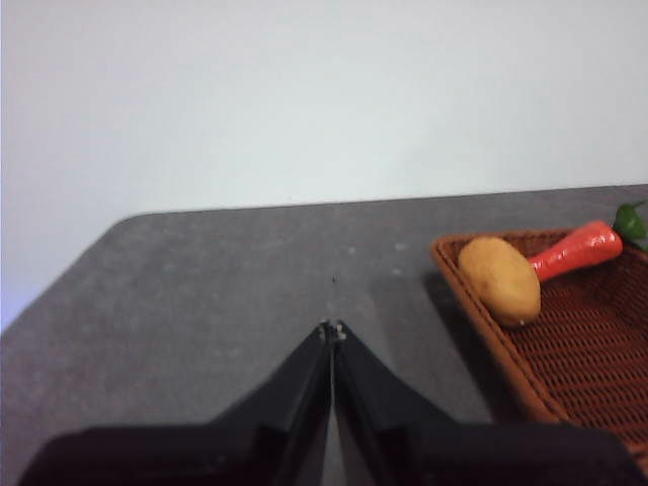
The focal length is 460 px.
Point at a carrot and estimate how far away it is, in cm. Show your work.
Position in the image: (594, 243)
Edges: (568, 235), (583, 266)
Size in the image = √((583 - 568)² + (266 - 235)²) = 34 px
Physical size ≈ 3.3 cm
Distance from the camera = focal length · physical size / size in the image = 460 · 3.3 / 34 = 44.6 cm
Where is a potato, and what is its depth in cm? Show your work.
Position in the image: (498, 272)
Edges: (472, 240), (533, 318)
Size in the image = √((533 - 472)² + (318 - 240)²) = 99 px
Physical size ≈ 8.8 cm
Distance from the camera = focal length · physical size / size in the image = 460 · 8.8 / 99 = 40.9 cm
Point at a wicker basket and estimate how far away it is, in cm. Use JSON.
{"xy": [574, 367], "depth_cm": 36.5}
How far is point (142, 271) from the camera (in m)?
0.57
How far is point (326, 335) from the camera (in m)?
0.12
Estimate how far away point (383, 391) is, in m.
0.09
